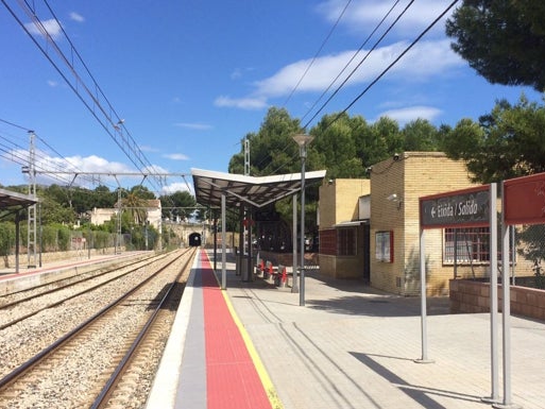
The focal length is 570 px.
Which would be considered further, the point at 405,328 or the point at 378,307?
the point at 378,307

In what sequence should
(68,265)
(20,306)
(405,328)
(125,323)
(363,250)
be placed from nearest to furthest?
(405,328) → (125,323) → (20,306) → (363,250) → (68,265)

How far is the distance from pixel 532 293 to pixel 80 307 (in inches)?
503

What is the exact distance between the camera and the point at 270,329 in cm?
1062

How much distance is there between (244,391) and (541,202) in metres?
3.62

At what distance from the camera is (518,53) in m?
11.4

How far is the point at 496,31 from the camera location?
1162 centimetres

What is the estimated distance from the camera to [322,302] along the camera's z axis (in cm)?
1622

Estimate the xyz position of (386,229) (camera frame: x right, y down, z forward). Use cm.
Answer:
(394, 88, 1963)

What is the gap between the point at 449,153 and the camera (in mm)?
11899

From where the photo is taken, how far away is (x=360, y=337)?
9.54 m

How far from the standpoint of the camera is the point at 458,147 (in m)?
11.6

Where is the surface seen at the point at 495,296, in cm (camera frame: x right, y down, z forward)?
(220, 91, 557)

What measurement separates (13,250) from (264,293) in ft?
76.5

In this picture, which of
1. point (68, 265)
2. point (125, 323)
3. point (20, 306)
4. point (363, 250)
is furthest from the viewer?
point (68, 265)

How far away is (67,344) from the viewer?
10.9 metres

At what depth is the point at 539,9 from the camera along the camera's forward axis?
31.3 ft

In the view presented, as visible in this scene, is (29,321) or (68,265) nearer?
(29,321)

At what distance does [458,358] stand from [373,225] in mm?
13775

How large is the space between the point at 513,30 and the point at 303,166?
19.4 ft

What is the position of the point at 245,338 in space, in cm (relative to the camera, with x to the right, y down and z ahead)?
(-45, 228, 968)

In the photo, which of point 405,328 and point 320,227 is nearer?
point 405,328

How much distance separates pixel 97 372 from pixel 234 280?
51.4 ft
